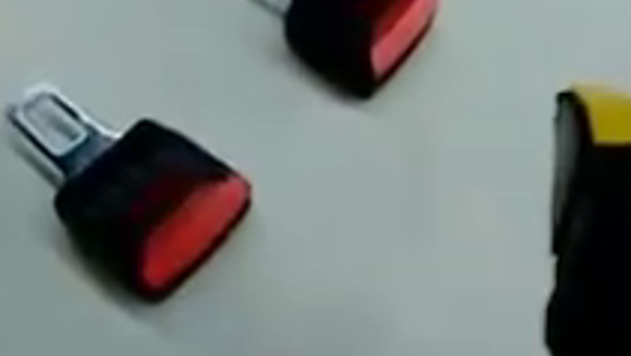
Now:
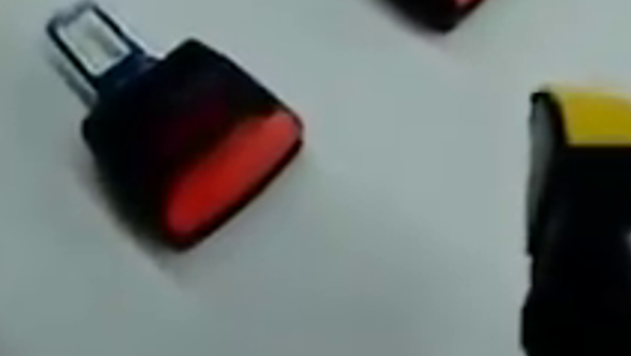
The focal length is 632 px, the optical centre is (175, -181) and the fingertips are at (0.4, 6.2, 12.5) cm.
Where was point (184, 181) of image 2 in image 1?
[151, 241]
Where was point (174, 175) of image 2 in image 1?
[142, 236]
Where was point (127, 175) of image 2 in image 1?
[95, 240]
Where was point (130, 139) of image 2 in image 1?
[95, 209]
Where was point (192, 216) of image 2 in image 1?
[161, 272]
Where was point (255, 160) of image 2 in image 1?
[212, 220]
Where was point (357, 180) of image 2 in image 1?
[301, 237]
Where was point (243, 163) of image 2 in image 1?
[202, 223]
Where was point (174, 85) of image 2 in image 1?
[132, 159]
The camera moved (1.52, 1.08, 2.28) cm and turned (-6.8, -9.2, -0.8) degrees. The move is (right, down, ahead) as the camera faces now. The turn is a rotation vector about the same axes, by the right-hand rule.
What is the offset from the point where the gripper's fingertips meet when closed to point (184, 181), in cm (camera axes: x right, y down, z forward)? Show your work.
Match in image 1: (151, 241)
Lens distortion: too large to triangulate
Depth ≈ 13.9 cm
Right of the camera ≈ 0.2 cm
Down from the camera ≈ 9.0 cm
From the fingertips = (right, down, depth) - fingertips = (0.2, 9.0, 13.9) - (0.4, 6.2, 12.5) = (-0.2, 2.8, 1.4) cm
Between the fingers? no
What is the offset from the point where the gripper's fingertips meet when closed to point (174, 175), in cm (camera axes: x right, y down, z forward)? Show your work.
Match in image 1: (142, 236)
Lens distortion: too large to triangulate
Depth ≈ 14.0 cm
Right of the camera ≈ 0.0 cm
Down from the camera ≈ 8.9 cm
From the fingertips = (right, down, depth) - fingertips = (0.0, 8.9, 14.0) - (0.4, 6.2, 12.5) = (-0.4, 2.7, 1.5) cm
Between the fingers? no
